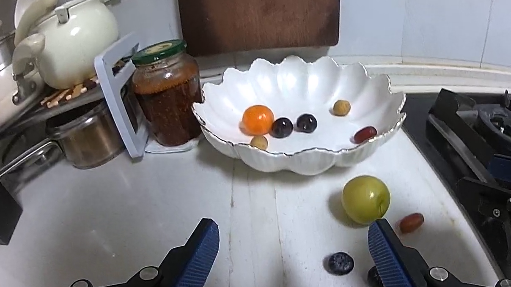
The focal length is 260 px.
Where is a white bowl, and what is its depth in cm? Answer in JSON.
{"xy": [292, 87], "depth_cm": 45.2}
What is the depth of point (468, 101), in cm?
33.2
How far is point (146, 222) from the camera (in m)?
0.258
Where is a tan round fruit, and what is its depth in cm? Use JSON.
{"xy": [342, 108], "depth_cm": 38.6}
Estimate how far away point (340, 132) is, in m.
0.364
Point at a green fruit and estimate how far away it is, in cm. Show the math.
Location: (365, 198)
Edge pixels: (344, 210), (387, 187)
Size in the image = √((387 - 344)² + (210 - 187)²) = 49 px
True size ≈ 4.7 cm
Depth = focal length × true size / size in the image = 260 × 4.7 / 49 = 24.9 cm
